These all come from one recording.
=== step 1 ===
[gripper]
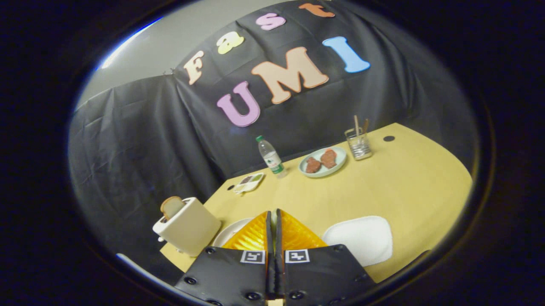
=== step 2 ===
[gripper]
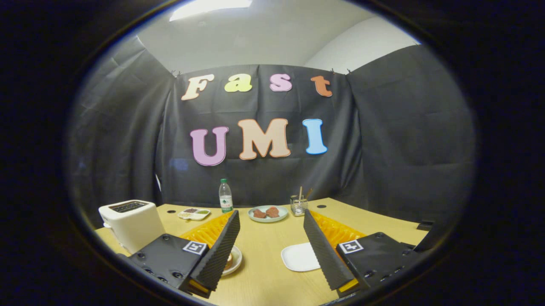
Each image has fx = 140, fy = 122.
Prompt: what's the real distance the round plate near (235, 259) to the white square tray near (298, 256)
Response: Approx. 176 mm.

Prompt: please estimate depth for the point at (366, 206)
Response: Approx. 985 mm.

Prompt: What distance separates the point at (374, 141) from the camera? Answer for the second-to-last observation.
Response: Approx. 553 mm.

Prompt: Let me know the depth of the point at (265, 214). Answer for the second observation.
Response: Approx. 657 mm.

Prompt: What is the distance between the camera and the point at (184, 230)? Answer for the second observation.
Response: Approx. 417 mm.

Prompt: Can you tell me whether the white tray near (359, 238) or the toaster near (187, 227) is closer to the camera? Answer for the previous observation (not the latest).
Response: The white tray.

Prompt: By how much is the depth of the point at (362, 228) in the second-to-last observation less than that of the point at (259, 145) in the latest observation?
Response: 767 mm.

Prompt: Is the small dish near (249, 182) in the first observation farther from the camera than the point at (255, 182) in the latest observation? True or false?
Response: False.

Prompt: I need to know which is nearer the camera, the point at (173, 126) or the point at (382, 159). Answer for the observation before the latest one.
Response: The point at (382, 159).

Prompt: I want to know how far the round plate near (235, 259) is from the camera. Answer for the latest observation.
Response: Approx. 269 mm.

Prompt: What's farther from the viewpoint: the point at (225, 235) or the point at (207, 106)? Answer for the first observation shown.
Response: The point at (207, 106).

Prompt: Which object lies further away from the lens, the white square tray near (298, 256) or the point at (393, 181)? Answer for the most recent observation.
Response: The point at (393, 181).

